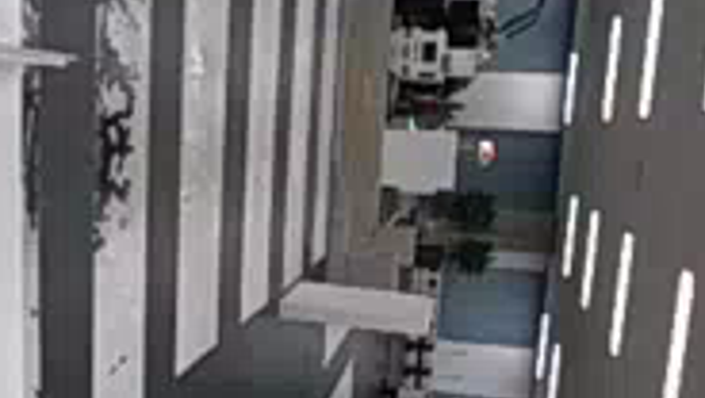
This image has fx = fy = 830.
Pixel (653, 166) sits seven hundred ninety-one centimetres from the camera.
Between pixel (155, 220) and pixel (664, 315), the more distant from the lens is pixel (664, 315).
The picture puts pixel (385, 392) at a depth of one thousand two hundred eighty-two centimetres.
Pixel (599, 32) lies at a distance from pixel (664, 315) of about six hundred eighteen centimetres.
